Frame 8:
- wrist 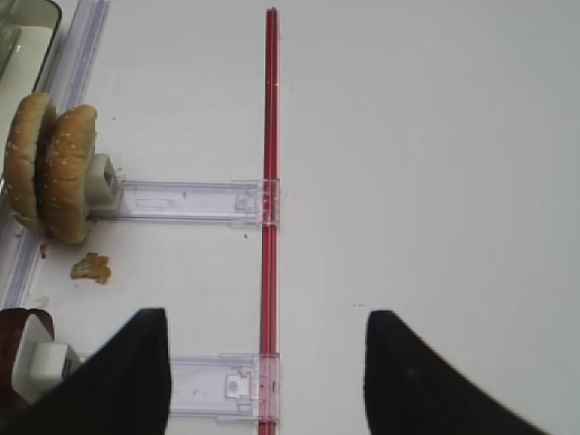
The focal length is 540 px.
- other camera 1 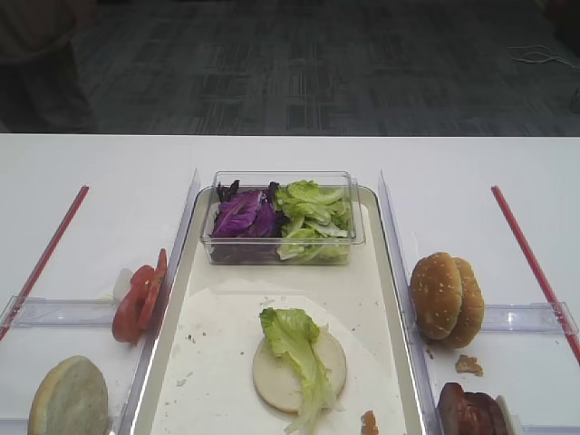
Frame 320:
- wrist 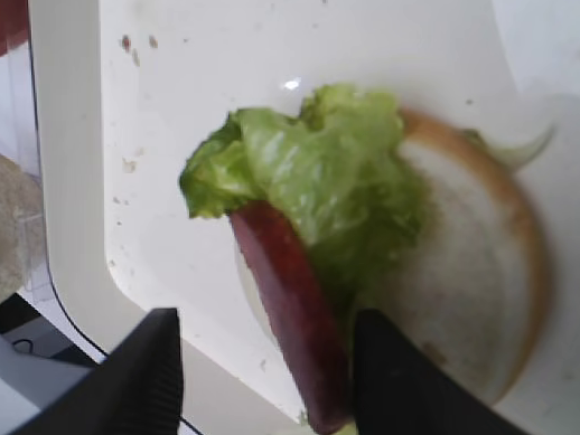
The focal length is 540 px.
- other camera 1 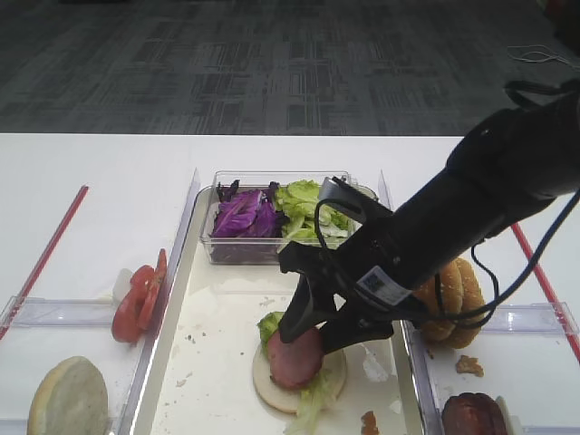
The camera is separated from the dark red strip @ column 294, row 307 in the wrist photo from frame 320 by 11.7 cm.
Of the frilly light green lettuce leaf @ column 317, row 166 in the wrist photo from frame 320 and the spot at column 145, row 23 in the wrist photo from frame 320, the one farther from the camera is the spot at column 145, row 23 in the wrist photo from frame 320.
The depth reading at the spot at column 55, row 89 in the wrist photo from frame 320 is 21.0 cm.
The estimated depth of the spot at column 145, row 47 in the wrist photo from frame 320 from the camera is 19.8 cm.
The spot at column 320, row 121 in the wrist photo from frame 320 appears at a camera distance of 12.3 cm.
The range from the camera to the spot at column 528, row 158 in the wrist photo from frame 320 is 12.8 cm.
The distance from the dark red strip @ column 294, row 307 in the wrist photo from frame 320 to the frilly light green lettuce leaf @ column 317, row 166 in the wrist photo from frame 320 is 3.0 cm.
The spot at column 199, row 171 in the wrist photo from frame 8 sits 41.6 cm from the camera.
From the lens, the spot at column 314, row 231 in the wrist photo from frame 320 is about 11.8 cm away.
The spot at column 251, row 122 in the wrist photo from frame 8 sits 44.6 cm from the camera.
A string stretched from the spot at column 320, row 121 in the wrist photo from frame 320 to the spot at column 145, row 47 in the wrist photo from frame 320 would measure 10.4 cm.
